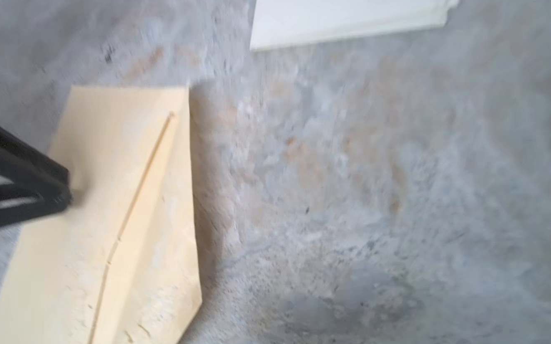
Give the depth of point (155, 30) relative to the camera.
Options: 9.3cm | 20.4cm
20.4cm
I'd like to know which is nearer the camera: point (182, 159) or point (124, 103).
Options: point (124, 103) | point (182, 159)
point (182, 159)
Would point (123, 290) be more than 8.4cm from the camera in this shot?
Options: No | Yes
Yes
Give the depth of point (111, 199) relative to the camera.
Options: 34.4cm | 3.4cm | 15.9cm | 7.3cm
15.9cm
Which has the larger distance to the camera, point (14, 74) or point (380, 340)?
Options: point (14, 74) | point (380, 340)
point (14, 74)
